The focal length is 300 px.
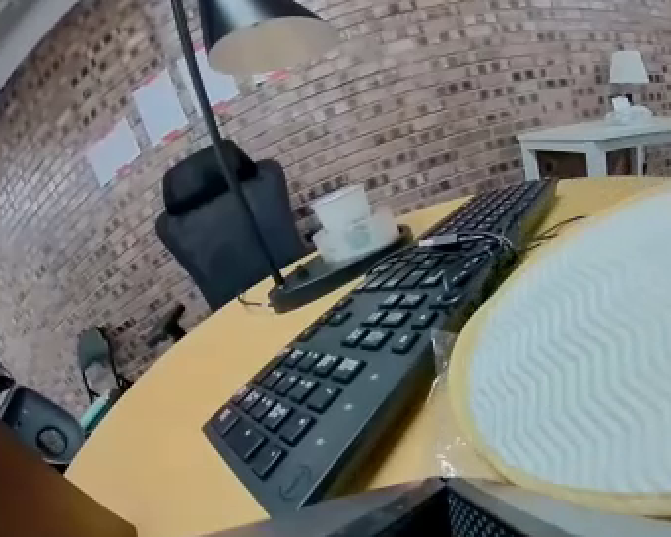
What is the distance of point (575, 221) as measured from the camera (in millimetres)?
246

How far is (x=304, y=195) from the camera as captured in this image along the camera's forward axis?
1504 millimetres

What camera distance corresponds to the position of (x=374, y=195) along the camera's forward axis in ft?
4.86

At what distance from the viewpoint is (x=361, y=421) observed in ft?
0.37

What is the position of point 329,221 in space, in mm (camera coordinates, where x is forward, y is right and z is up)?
(395, -8, 60)

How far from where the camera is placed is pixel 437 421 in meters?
0.11

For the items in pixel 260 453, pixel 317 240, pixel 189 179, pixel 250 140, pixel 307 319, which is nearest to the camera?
pixel 260 453

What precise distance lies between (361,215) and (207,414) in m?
0.28

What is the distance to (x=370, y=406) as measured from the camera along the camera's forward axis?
120mm

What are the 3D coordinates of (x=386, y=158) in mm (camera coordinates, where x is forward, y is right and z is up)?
(1419, 219, 528)

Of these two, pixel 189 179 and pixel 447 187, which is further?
pixel 447 187

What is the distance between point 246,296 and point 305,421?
1.402 ft

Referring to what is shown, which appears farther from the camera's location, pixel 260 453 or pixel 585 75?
pixel 585 75

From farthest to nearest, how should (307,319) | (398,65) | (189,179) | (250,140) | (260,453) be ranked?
(250,140), (398,65), (189,179), (307,319), (260,453)

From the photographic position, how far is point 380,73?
4.265 feet

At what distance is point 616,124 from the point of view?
0.88m

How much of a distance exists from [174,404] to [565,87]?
6.359 feet

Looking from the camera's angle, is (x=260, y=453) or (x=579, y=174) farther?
(x=579, y=174)

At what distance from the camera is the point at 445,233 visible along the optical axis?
0.29 m

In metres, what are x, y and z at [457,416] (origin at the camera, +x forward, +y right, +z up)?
(0.113, 0.051, -0.065)

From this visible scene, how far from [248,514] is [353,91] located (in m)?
1.52

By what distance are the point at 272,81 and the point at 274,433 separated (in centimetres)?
154.4

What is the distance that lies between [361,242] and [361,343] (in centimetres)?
22.1
